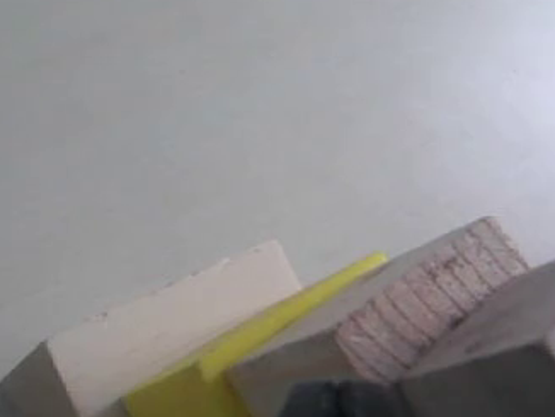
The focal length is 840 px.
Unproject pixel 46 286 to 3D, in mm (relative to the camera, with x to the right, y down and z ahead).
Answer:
(-85, 29, 318)

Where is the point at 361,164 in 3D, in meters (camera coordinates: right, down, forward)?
(0.040, -0.021, 0.397)

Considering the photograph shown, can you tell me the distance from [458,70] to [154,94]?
0.564ft

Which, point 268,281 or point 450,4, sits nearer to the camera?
point 268,281

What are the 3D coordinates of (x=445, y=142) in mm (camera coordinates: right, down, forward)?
(86, -34, 424)

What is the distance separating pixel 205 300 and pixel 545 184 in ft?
0.841

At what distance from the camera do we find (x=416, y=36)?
438mm

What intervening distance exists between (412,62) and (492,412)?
32.5 cm

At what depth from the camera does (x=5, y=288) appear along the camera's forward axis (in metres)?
0.311

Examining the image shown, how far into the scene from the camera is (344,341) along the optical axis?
14.4 cm

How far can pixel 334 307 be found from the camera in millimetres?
171

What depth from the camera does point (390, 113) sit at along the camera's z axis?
1.361 ft

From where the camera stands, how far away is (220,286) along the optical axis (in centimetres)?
25.8

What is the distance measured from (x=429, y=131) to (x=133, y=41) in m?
0.153

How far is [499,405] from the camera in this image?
12.5 cm

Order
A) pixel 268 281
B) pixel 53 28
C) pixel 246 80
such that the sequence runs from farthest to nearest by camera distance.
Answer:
pixel 246 80
pixel 53 28
pixel 268 281

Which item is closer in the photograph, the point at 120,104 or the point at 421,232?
the point at 120,104

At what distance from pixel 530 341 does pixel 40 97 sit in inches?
10.51

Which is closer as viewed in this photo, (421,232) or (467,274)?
(467,274)

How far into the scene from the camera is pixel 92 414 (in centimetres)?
22.9

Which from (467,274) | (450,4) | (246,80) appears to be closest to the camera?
(467,274)

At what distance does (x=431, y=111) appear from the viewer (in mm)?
427

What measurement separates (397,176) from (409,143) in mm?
21
